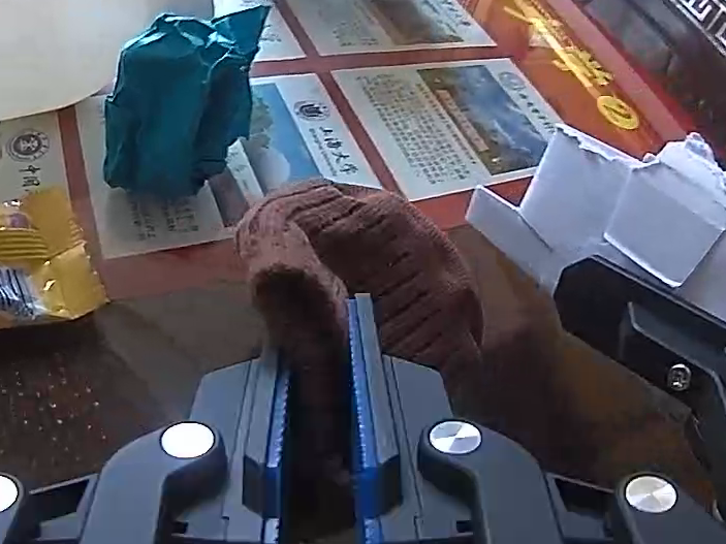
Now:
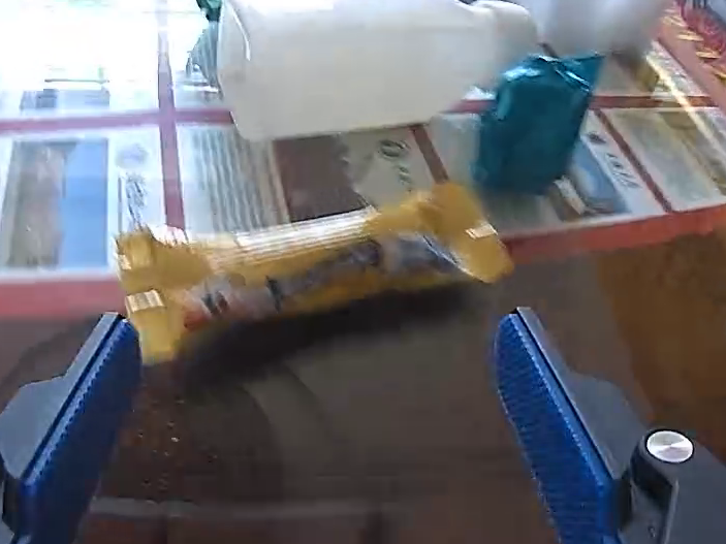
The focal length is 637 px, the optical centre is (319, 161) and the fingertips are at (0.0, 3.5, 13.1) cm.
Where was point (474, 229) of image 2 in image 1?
[65, 251]
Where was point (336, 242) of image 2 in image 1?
out of view
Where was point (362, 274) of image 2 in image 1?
out of view
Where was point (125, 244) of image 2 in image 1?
out of view
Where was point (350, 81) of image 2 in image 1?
out of view
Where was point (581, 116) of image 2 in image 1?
[230, 87]
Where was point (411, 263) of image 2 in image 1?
out of view
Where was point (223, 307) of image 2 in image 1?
out of view
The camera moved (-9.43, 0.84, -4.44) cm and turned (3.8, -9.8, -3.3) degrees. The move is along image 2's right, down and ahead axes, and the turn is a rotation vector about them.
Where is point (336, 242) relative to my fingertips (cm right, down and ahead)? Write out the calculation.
In image 1: out of view, so can't triangulate
Depth by eye ≈ 18.2 cm
Right of the camera = (x - centre x) * depth / focal length = (336 - 319) * 18.2 / 637 = 0.5 cm
Down from the camera = (y - centre y) * depth / focal length = (242 - 161) * 18.2 / 637 = 2.3 cm
Offset = (right, down, depth) - fingertips = (0.5, 2.3, 18.2) - (0.0, 3.5, 13.1) = (0.5, -1.2, 5.1) cm
Would closing now pinch that exact spot? no
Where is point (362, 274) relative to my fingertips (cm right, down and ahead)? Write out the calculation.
In image 1: out of view, so can't triangulate
Depth by eye ≈ 18.4 cm
Right of the camera = (x - centre x) * depth / focal length = (362 - 319) * 18.4 / 637 = 1.2 cm
Down from the camera = (y - centre y) * depth / focal length = (274 - 161) * 18.4 / 637 = 3.3 cm
Offset = (right, down, depth) - fingertips = (1.2, 3.3, 18.4) - (0.0, 3.5, 13.1) = (1.2, -0.2, 5.3) cm
Would closing now pinch that exact spot? no
